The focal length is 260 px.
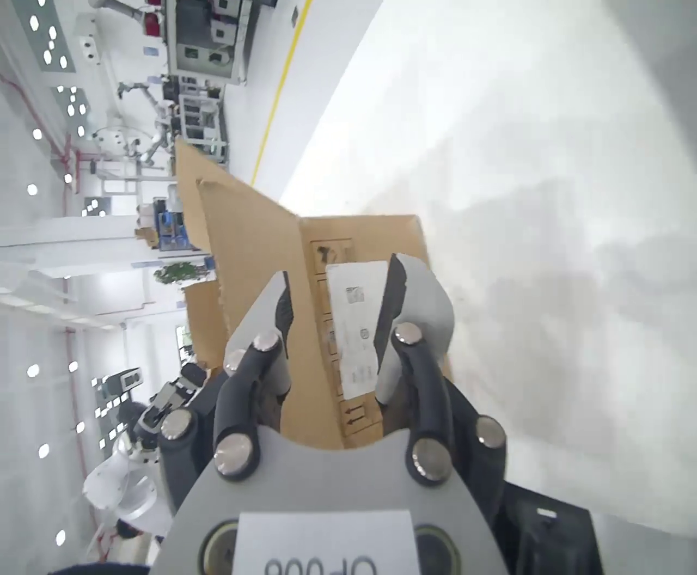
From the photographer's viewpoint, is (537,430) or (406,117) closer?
(537,430)

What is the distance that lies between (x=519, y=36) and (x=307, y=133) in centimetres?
204.9

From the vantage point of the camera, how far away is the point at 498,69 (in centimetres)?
21.3

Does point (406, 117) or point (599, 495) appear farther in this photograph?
point (406, 117)

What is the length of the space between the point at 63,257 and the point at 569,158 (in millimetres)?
6632

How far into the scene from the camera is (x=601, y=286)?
17.6cm

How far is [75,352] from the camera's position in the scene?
584.1 cm

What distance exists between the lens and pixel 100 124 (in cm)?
497.6

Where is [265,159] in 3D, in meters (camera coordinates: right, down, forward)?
(-0.844, -1.381, 2.940)

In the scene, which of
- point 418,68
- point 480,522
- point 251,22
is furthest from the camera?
point 251,22

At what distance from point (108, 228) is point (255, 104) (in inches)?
157.98

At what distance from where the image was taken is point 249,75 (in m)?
3.022

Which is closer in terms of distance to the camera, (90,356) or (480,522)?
(480,522)

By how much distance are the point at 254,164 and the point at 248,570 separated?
381.4cm

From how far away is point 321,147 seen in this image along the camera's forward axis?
1.670 ft

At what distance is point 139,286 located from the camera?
20.428 ft

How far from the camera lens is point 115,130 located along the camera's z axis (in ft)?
16.092

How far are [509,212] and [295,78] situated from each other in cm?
241.5

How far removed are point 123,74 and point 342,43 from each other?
17.798 ft

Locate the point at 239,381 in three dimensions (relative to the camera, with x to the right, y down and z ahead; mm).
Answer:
(-28, 28, 74)

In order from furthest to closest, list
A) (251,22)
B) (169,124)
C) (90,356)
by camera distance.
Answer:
1. (90,356)
2. (169,124)
3. (251,22)

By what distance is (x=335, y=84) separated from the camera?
1566 mm

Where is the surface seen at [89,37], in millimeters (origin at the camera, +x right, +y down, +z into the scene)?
(-4113, -4038, 3773)
